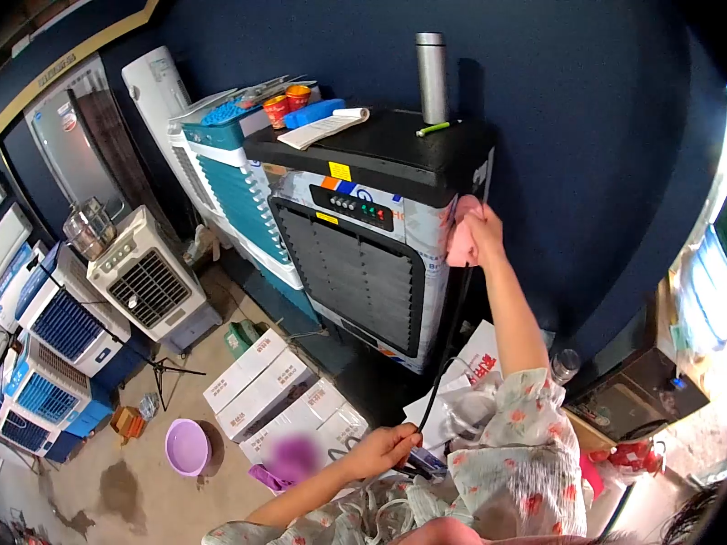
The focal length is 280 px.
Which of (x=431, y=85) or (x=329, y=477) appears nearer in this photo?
(x=329, y=477)

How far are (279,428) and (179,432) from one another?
1.074m

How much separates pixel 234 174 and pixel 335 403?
0.837 metres

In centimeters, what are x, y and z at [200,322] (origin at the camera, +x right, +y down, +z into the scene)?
(-111.1, 33.5, 165.1)

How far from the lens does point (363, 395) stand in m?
1.332

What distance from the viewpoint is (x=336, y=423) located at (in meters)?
0.714

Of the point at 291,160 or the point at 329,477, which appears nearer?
the point at 329,477

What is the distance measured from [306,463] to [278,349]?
0.395m

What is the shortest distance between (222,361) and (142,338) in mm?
830

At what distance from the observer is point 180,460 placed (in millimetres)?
1105

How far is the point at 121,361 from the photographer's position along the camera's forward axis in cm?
136.5

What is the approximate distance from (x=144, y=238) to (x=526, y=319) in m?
1.593

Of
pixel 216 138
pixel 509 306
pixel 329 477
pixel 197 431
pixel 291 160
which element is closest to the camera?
pixel 329 477

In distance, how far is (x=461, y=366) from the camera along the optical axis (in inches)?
30.89

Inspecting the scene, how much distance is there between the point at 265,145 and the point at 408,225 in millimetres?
422

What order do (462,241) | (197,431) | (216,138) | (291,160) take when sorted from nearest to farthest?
1. (462,241)
2. (291,160)
3. (216,138)
4. (197,431)

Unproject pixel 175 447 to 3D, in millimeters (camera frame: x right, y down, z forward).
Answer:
(-1131, 1056, 1154)

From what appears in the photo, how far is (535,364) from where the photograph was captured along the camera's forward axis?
0.328 m

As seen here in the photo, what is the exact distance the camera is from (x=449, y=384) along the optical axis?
0.741m

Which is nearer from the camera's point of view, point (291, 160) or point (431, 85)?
point (431, 85)

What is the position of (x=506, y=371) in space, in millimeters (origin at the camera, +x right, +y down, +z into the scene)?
(215, 144, 358)

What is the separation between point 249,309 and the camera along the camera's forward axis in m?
1.861

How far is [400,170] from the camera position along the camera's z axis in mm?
444
